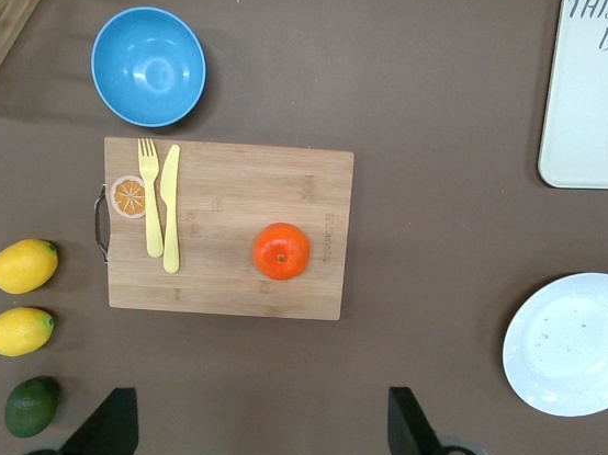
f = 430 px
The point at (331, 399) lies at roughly 0.64m from the camera.
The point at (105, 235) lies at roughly 0.58m from the camera.
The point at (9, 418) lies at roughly 0.57m from the camera.
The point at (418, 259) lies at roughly 0.61m from the camera.
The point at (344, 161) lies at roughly 0.57m from the camera.
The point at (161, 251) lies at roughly 0.58m from the camera.
